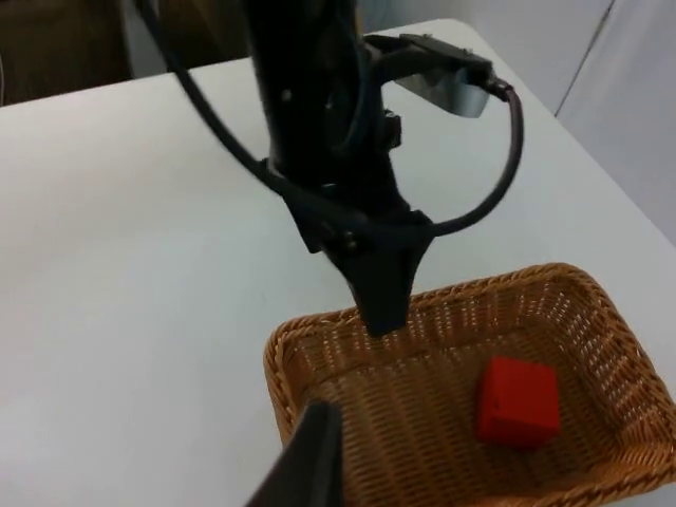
distance from the basket at pixel (402, 386) to the red block at pixel (518, 411) is roughly 9.7 cm
The breadth of the red block is about 5.7 cm.
